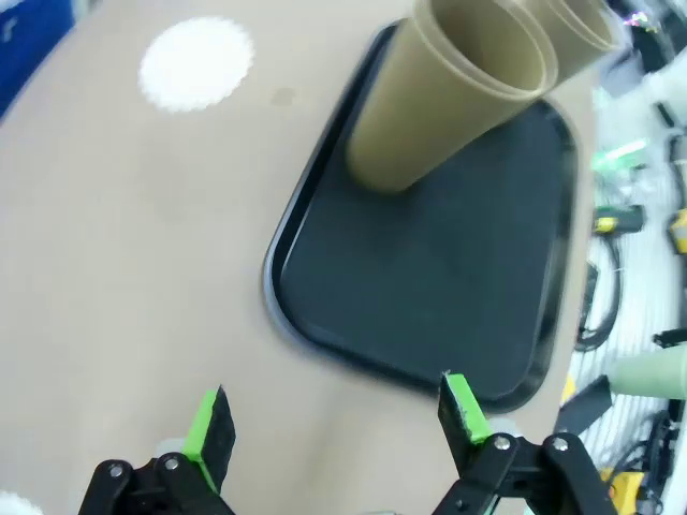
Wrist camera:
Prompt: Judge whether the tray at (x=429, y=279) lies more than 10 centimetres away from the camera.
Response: yes

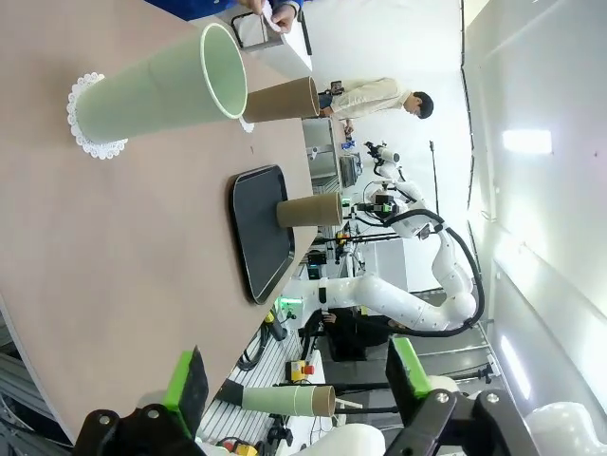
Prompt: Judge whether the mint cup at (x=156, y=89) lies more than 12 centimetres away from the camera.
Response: yes

